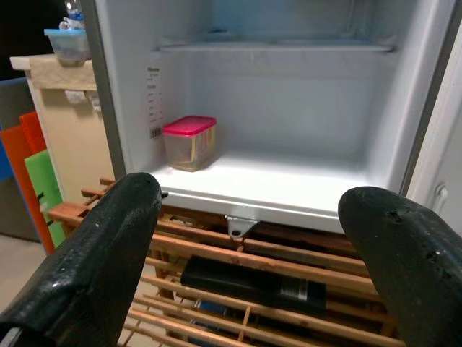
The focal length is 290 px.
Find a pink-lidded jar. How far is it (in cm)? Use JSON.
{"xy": [190, 136], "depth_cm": 44.2}
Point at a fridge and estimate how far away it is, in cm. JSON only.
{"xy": [366, 112], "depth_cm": 47.2}
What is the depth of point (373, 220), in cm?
8.2
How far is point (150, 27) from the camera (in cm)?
43.1
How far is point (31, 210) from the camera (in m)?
1.07
